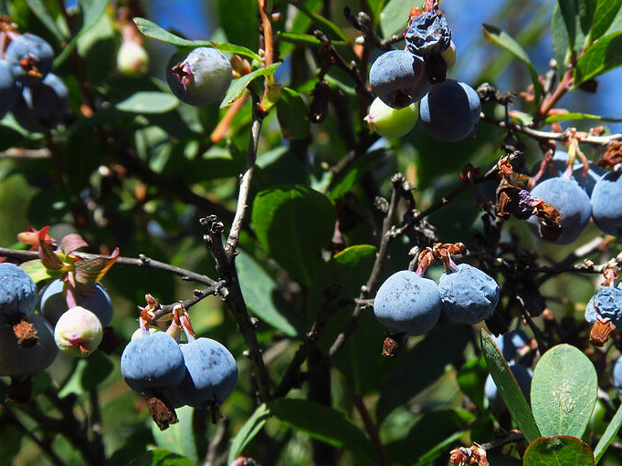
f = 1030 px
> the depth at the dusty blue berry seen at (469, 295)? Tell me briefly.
Maybe 0.12 metres.
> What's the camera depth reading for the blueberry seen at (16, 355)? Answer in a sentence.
I'd estimate 0.13 metres.
